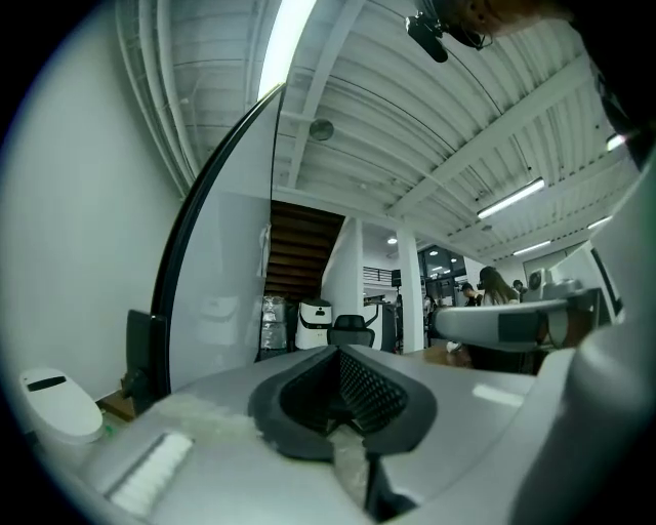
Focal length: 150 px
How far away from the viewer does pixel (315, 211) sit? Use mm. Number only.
2401
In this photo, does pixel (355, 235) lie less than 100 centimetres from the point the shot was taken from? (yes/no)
no
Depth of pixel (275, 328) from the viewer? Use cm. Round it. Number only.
222
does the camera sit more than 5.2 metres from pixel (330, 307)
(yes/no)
no
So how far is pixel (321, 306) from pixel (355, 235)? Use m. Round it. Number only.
1.25
